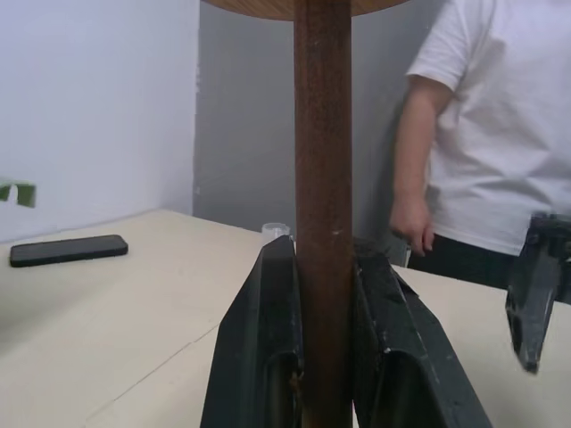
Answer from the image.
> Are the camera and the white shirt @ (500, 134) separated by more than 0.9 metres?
No.
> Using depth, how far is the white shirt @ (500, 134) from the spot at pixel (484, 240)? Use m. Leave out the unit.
0.213
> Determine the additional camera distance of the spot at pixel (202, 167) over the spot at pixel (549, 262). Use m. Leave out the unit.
0.715
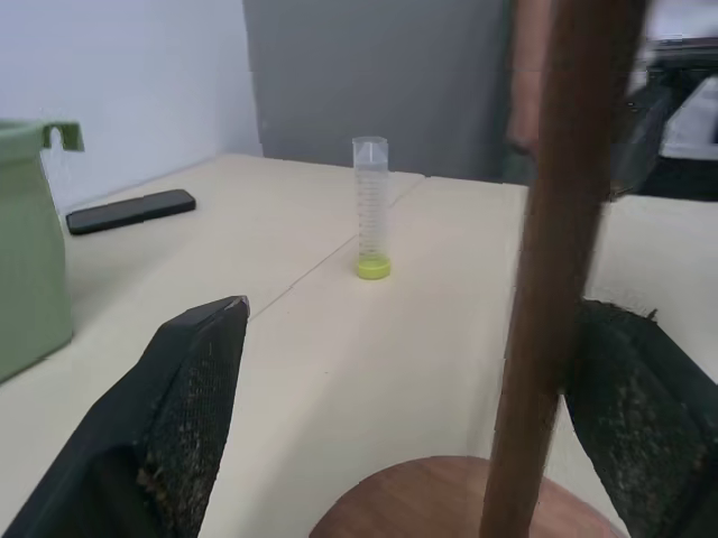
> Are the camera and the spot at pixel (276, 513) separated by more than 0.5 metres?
No.
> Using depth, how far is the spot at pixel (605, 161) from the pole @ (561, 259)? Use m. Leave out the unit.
0.016
